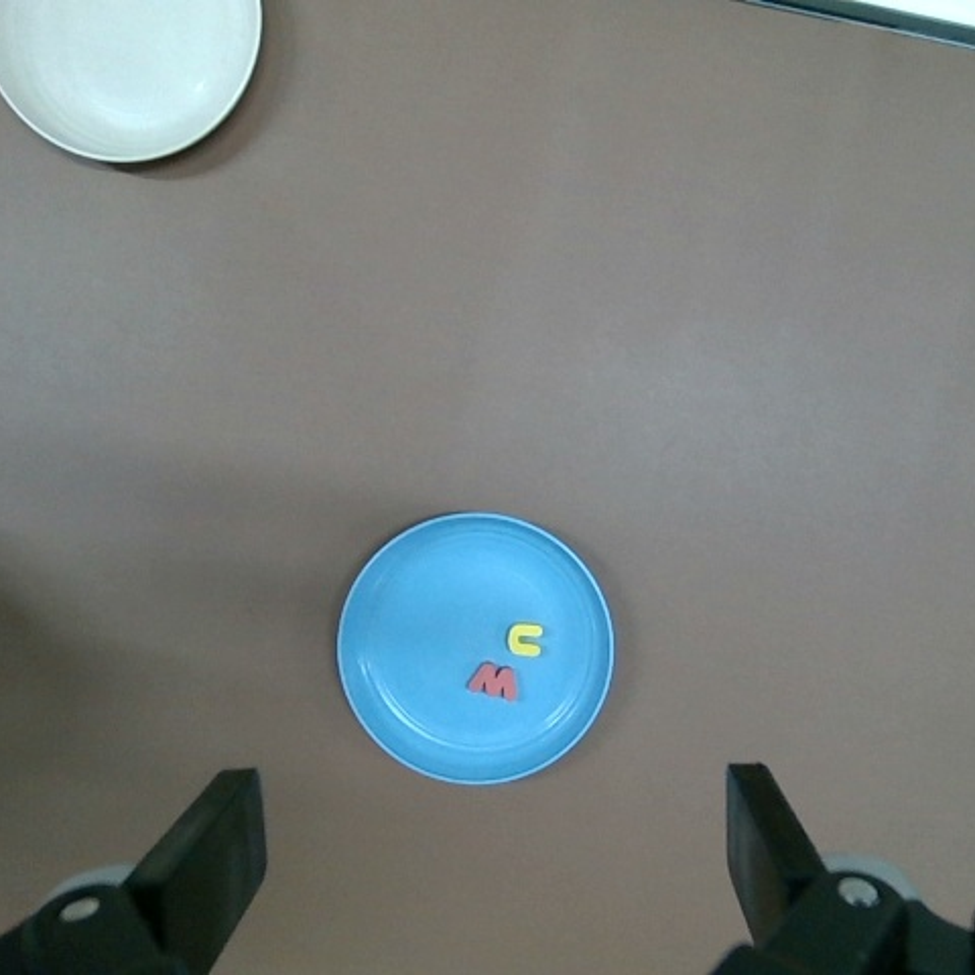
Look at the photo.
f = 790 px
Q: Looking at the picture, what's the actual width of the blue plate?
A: about 7.8 in
